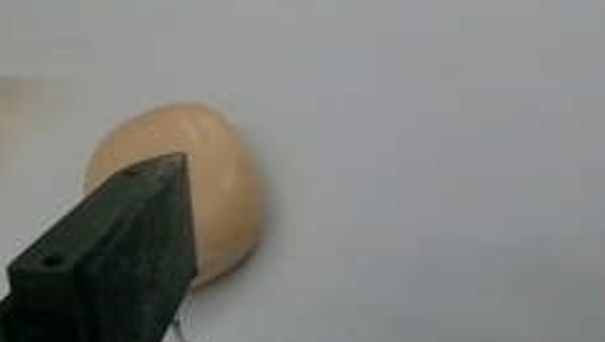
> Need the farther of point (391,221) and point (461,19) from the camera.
point (461,19)
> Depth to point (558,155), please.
approximately 6.8 in
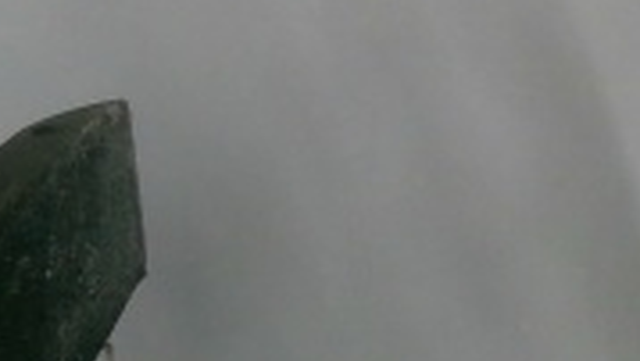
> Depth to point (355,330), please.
approximately 6.2 in
